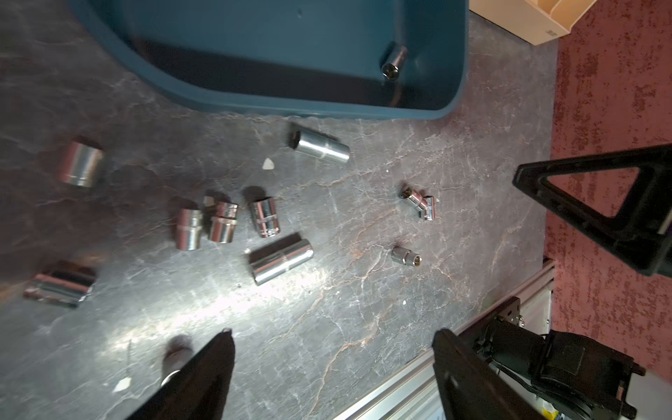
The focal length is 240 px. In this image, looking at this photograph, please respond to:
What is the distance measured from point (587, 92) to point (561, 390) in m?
0.539

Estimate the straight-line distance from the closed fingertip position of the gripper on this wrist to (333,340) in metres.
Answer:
0.151

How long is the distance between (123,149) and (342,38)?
0.587ft

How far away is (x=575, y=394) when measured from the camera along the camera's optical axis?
0.271 m

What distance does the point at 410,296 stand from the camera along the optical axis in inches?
11.28

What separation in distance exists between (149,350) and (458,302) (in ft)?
1.197

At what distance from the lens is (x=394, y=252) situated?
26.2 cm

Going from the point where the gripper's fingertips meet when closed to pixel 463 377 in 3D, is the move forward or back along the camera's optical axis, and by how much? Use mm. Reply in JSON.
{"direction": "back", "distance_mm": 22}

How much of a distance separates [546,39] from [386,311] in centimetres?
47.5

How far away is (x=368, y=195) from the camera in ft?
0.780

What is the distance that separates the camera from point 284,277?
0.196 m

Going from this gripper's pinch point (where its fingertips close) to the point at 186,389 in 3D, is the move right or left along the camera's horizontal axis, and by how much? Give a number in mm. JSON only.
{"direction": "left", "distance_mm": 42}

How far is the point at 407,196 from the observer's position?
256mm

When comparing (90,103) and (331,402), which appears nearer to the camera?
(90,103)

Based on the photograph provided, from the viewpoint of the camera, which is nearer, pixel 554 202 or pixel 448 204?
pixel 554 202

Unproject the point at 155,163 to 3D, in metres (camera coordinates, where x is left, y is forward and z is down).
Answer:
(0.108, 0.144, -0.026)

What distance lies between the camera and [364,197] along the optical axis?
0.235 m

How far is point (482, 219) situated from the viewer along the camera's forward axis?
0.366m

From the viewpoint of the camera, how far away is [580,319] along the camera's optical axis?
54.2 centimetres

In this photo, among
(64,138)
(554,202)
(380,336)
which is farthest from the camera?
(380,336)

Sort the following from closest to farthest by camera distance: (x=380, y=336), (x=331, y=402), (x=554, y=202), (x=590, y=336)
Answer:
1. (x=554, y=202)
2. (x=331, y=402)
3. (x=380, y=336)
4. (x=590, y=336)

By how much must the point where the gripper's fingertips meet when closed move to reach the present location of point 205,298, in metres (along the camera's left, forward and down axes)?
(0.089, 0.070, 0.009)

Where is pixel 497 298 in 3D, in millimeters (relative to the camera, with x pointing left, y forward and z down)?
(-293, 419, 149)

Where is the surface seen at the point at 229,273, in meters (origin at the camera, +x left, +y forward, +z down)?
(0.075, 0.173, 0.044)

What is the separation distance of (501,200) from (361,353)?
331 millimetres

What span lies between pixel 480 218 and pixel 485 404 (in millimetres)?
354
